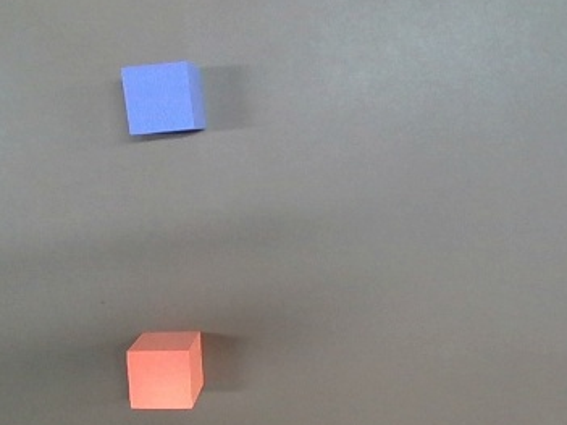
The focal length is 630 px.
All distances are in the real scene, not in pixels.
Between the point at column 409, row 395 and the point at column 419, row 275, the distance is 13.3 cm.
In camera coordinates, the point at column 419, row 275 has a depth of 64.0 cm.
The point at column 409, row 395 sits 65.9 cm from the camera.
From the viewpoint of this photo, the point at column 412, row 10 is 60.3 cm away.
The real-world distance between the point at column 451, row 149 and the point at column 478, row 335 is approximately 19.7 cm.
